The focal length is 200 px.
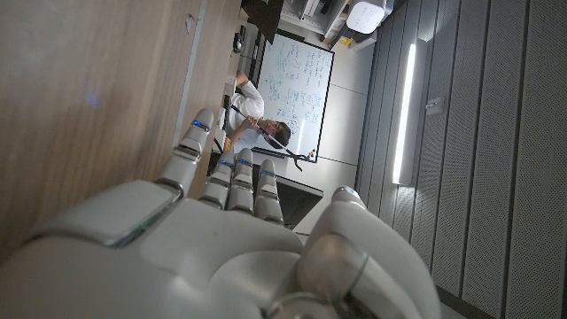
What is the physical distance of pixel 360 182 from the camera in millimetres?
2380

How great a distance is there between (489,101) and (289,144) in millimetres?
1491

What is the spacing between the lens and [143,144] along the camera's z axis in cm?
16.0

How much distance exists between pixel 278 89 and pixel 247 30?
628mm

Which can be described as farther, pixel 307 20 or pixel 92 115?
pixel 307 20

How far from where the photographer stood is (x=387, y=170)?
6.534 feet

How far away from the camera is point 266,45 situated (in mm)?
2036

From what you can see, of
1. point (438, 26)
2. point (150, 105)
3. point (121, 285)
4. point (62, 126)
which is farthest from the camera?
point (438, 26)

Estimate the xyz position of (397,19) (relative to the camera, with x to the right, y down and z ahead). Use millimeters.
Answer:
(1339, -1527, 2234)

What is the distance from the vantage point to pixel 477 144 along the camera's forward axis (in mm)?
1267

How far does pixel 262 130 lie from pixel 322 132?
1.033m

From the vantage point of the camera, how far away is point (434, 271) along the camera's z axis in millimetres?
1396

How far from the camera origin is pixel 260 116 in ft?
5.388

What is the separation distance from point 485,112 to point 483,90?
140 mm

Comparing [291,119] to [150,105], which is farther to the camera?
[291,119]

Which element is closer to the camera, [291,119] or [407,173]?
[407,173]

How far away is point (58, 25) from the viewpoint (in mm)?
79

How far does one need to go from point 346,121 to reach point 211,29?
93.28 inches

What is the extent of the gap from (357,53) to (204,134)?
2877mm

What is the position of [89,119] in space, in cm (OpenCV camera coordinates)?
(-9.9, -2.2, 10.2)

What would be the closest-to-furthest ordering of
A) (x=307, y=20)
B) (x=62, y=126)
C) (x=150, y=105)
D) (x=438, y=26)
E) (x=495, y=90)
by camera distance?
(x=62, y=126), (x=150, y=105), (x=495, y=90), (x=438, y=26), (x=307, y=20)

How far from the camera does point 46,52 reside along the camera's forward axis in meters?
0.076

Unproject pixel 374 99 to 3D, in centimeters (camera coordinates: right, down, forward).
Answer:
(115.0, -72.5, 238.5)
